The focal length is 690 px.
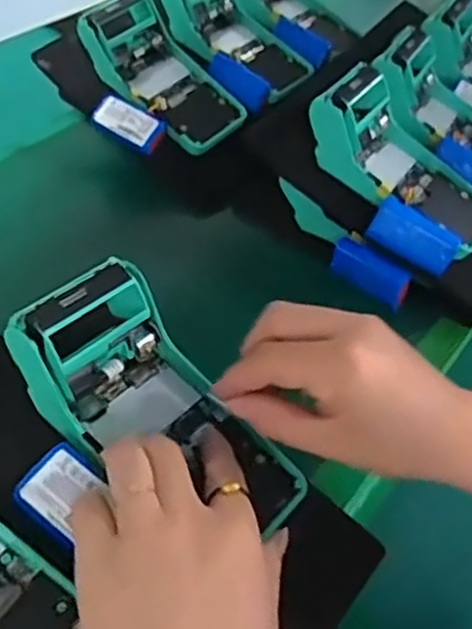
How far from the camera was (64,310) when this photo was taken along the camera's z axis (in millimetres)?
360

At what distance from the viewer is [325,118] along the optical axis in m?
0.523

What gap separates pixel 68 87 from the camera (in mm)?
705

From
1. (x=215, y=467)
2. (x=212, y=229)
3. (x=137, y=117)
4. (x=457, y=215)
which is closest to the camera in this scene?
(x=215, y=467)

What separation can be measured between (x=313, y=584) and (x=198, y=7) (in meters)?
0.570

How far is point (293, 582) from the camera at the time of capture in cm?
36.8

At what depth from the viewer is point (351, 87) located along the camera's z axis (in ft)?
1.684

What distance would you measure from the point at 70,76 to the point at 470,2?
41.2cm

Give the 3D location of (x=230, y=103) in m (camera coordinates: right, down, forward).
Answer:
(-0.006, -0.213, 0.679)

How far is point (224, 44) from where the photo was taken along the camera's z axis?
74.7 cm

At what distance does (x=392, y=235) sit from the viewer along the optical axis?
0.517m

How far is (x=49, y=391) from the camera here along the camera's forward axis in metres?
0.367

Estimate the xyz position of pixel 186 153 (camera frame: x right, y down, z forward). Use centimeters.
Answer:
(-4.8, -15.6, 66.1)

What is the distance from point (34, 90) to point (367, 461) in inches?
21.83

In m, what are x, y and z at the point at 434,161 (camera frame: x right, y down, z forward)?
(0.171, -0.132, 0.571)

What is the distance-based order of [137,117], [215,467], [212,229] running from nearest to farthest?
1. [215,467]
2. [137,117]
3. [212,229]

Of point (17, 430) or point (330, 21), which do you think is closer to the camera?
point (17, 430)

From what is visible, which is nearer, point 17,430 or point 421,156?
point 17,430

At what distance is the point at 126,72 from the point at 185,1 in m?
0.096

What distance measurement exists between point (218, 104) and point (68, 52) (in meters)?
0.159

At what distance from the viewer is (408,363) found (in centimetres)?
33.3

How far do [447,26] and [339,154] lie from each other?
21.2cm

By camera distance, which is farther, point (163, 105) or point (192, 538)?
point (163, 105)
